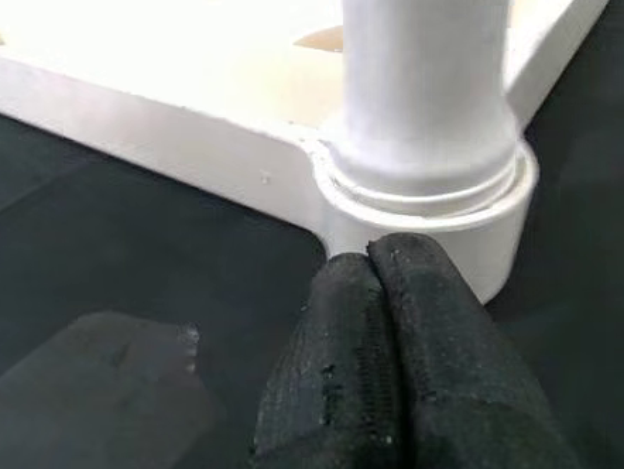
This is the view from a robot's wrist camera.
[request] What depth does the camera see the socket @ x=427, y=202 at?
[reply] About 12.0 centimeters
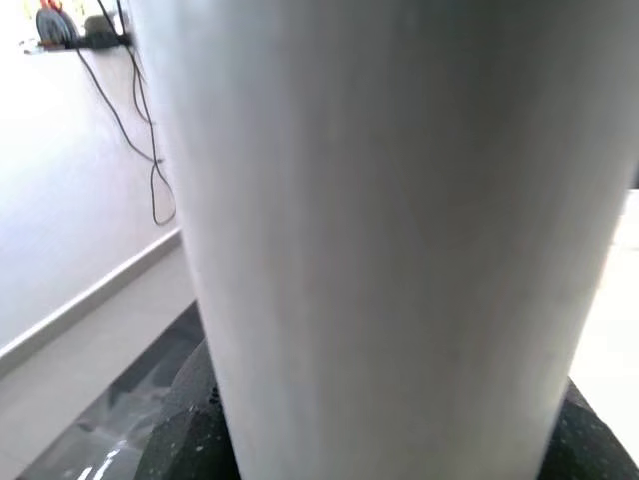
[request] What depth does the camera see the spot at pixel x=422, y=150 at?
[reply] About 4.0 centimeters
